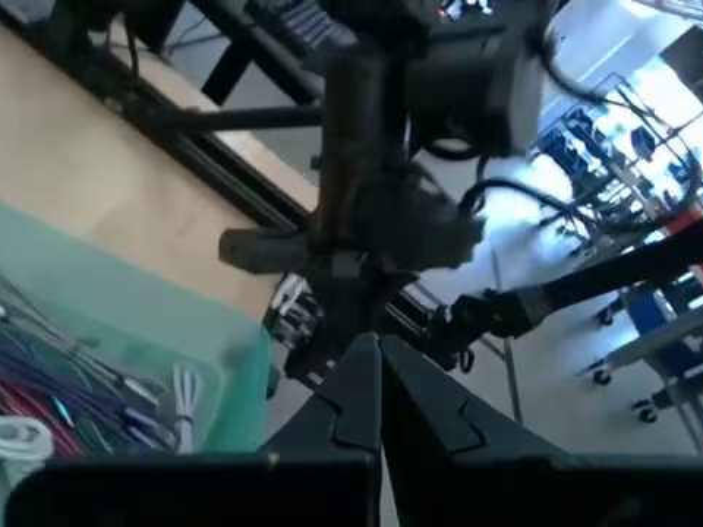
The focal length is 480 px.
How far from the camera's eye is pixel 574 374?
3.347 m

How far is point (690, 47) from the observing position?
4414 mm

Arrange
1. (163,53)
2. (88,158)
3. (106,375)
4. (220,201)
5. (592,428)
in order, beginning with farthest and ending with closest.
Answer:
(592,428), (163,53), (220,201), (88,158), (106,375)

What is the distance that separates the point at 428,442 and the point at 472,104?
0.218m

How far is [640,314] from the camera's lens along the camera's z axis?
12.540ft

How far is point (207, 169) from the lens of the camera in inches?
22.50

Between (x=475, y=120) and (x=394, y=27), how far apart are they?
0.239ft

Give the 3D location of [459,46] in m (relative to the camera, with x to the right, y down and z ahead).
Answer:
(0.058, -0.118, 0.259)

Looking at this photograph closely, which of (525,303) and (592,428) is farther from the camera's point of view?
(592,428)

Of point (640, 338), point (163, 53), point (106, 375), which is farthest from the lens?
point (640, 338)

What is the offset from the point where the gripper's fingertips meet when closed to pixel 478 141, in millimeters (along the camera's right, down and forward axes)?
(63, -86, 150)

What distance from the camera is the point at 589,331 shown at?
13.710ft

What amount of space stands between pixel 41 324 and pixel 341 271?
22.1 cm

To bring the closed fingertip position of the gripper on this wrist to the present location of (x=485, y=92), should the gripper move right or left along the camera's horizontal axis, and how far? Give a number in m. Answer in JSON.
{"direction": "right", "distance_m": 0.063}

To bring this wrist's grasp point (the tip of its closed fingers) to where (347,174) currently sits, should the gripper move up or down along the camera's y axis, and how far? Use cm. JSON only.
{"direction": "up", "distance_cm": 7.3}

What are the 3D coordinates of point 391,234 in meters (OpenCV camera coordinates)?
(0.023, -0.017, 0.282)

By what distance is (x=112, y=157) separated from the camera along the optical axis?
49.5cm

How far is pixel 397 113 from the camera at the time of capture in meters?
0.289

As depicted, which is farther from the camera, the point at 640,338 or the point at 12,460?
the point at 640,338

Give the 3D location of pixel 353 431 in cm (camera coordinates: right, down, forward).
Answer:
(0.0, 2.3, 6.4)

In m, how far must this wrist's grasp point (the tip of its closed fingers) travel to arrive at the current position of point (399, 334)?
0.554

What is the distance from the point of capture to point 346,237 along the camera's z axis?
29.2 cm

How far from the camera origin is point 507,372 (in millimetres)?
2724

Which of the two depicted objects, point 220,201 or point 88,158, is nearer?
point 88,158

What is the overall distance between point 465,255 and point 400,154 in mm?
73

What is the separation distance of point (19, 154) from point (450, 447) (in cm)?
49.1

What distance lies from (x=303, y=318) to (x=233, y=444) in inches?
8.02
